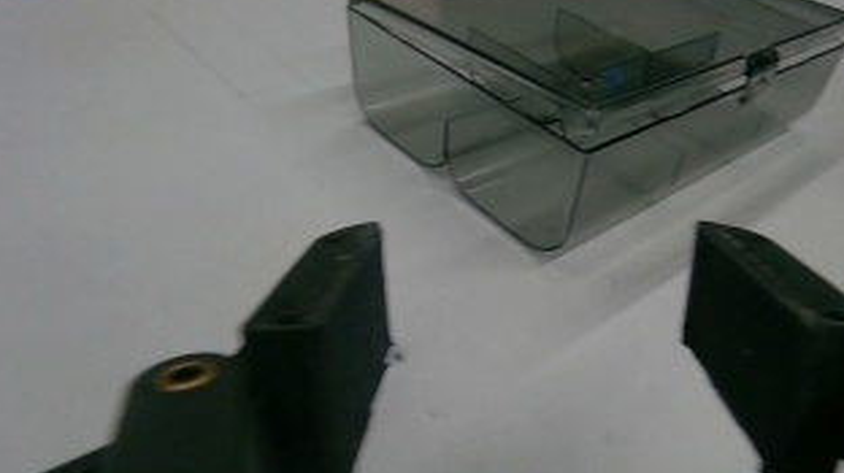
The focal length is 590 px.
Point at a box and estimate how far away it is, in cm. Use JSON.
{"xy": [499, 66], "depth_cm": 18.0}
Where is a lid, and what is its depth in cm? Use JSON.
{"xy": [601, 55], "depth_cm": 29.5}
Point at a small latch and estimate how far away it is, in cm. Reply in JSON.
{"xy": [761, 68], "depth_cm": 21.1}
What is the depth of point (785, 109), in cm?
25.9
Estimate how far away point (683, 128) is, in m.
0.199
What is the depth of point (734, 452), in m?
0.157
